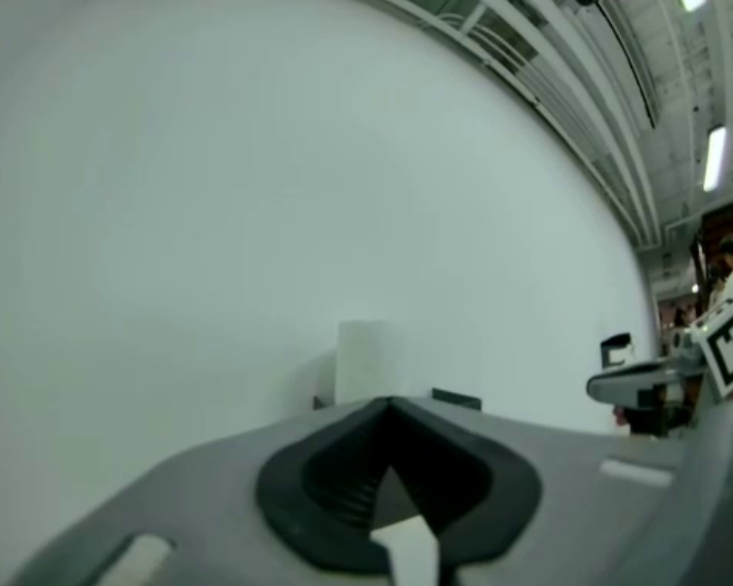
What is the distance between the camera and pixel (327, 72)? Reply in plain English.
Along the camera's viewing axis, pixel (327, 72) is 16.1 in out.
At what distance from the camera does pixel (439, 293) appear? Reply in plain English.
The scene depth at pixel (439, 293) is 16.5 in.
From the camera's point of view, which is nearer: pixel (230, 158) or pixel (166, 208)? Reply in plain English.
Looking at pixel (230, 158) and pixel (166, 208), what sits nearer the lens is pixel (166, 208).
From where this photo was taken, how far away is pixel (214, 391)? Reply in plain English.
From the look of it, pixel (214, 391) is 9.3 in from the camera.
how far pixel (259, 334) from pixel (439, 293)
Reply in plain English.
A straight line from pixel (259, 334) to pixel (439, 293) would be 12.1 in long.
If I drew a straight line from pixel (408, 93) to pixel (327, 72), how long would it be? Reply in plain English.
The distance separating pixel (408, 93) and pixel (327, 72) is roughly 9.5 in.
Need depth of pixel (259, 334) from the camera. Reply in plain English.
The camera is separated from pixel (259, 334) by 10.7 in.
